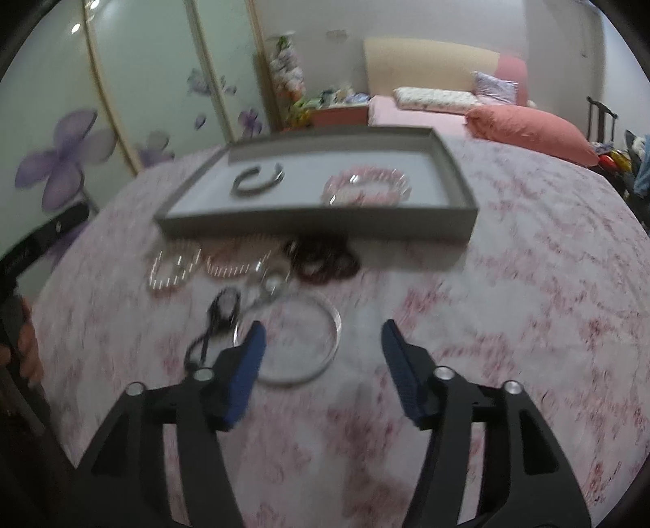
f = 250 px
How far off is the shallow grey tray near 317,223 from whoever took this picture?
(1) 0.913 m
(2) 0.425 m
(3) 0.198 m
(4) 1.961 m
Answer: 3
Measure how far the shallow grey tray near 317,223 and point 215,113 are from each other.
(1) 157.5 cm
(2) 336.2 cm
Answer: 1
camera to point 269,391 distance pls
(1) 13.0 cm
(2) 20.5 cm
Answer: 1
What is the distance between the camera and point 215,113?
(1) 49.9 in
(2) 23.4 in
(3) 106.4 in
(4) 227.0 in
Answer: 1
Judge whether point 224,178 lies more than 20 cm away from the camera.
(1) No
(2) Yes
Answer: 2
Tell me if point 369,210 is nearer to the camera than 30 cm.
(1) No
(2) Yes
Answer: 2
